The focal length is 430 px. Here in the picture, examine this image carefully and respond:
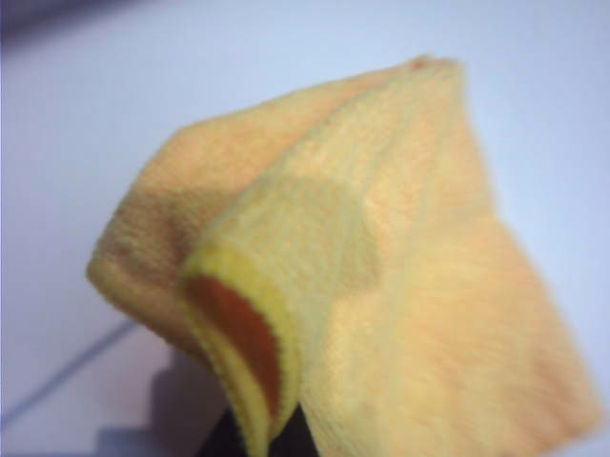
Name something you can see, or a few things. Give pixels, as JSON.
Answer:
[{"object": "yellow rag", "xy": [381, 286]}]

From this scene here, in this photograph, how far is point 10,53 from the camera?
0.19 meters

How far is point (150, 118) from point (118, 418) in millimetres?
122

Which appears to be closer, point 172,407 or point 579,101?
point 172,407

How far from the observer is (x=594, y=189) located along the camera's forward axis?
19.6cm

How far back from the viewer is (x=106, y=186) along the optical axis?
0.595 ft

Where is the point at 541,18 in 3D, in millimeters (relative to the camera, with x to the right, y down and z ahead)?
(113, -102, 212)

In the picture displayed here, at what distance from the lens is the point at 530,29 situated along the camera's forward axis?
0.21m

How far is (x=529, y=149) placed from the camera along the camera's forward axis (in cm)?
19.8

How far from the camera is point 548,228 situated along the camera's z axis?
191 millimetres

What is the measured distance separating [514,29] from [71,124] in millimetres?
208

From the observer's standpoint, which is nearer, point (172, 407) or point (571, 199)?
point (172, 407)

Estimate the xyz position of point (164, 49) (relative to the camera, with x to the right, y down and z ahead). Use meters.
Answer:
(-0.066, -0.080, 0.196)

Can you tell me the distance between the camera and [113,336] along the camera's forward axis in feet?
0.56

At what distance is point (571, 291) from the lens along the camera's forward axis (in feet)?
0.61

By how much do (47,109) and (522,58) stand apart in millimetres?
217

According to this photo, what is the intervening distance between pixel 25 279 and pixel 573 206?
0.23 metres

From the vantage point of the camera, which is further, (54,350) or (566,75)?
(566,75)
